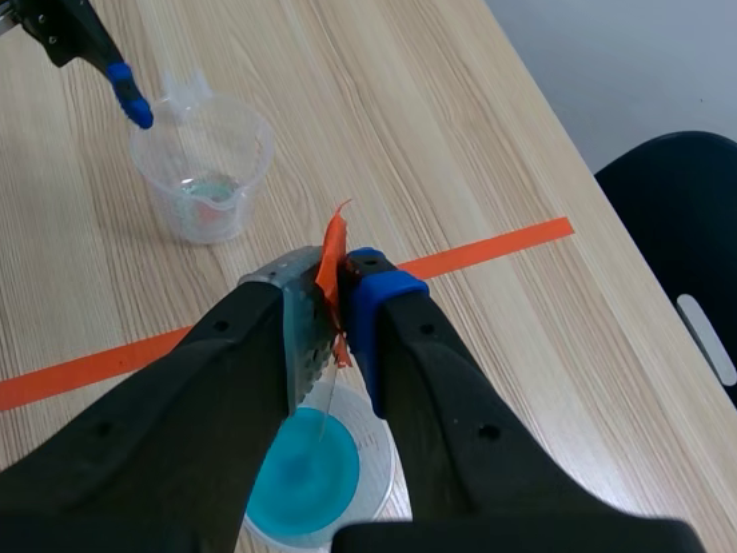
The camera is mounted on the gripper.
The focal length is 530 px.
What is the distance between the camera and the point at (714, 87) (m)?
0.891

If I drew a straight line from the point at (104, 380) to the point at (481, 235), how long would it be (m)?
0.331

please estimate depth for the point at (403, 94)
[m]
0.537

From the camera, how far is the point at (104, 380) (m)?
0.370

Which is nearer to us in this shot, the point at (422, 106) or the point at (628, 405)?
point at (628, 405)

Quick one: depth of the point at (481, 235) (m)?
0.489

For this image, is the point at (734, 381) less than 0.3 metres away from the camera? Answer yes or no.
no

